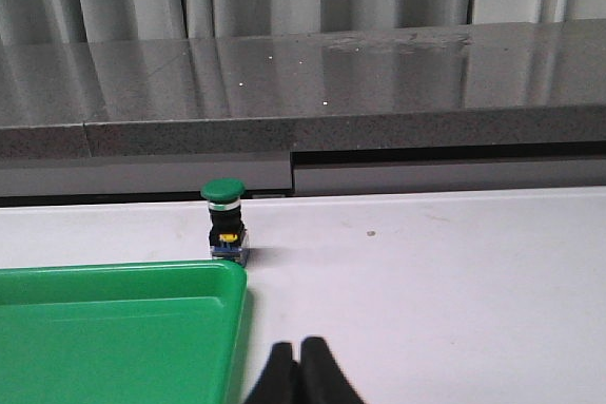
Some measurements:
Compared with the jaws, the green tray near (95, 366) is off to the left.
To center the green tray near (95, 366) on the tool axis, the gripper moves 14.7 centimetres to the left and 14.6 centimetres down.
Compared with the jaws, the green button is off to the left.
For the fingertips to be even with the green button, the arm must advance 33.9 centimetres.
